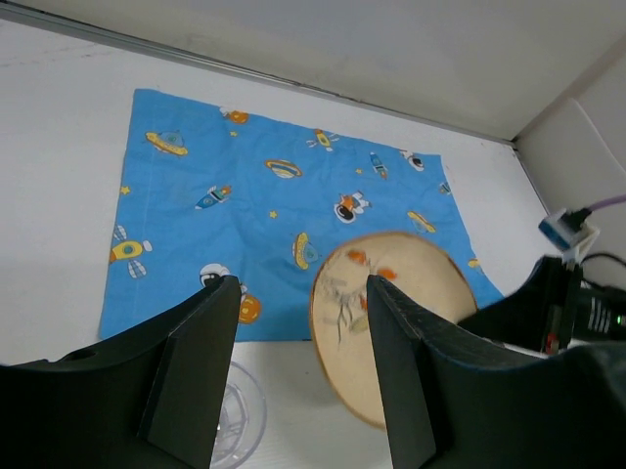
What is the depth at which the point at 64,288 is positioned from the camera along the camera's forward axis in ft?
1.21

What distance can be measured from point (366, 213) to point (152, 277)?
32.5 cm

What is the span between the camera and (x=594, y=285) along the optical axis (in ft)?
1.26

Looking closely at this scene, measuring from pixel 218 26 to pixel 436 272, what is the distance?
50.1cm

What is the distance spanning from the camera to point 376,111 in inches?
29.88

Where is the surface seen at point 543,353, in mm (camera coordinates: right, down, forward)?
(221, 110, 368)

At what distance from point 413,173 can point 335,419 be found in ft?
1.49

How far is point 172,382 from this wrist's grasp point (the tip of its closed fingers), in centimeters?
7.4

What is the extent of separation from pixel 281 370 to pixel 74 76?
1.522ft

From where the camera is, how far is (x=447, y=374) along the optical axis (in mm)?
60

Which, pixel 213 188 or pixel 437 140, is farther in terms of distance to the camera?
pixel 437 140

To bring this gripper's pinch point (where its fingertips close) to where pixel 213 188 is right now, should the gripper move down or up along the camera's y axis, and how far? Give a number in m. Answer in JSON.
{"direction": "up", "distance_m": 0.084}

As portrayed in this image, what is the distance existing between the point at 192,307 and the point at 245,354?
1.069 ft

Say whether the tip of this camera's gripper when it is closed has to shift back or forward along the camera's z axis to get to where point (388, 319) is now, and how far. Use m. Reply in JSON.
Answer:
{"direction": "back", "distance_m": 0.045}

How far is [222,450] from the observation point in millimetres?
358

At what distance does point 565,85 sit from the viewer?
0.85 m

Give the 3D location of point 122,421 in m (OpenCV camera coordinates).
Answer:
(-0.031, 0.029, 0.061)

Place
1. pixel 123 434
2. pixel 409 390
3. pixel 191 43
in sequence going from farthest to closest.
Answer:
pixel 191 43 > pixel 409 390 > pixel 123 434

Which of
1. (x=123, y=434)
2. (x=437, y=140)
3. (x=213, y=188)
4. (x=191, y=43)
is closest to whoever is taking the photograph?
(x=123, y=434)

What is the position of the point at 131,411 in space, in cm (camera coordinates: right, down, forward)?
(-3.1, 2.9, 6.4)

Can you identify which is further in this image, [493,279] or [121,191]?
[493,279]

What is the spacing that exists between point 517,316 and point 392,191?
31.4cm

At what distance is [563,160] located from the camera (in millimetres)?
872

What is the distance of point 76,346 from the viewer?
1.146 ft

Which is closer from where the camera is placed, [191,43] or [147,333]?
[147,333]

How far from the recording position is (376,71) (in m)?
0.73

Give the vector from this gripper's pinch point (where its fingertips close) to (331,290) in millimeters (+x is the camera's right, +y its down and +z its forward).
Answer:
(21, 33, 221)
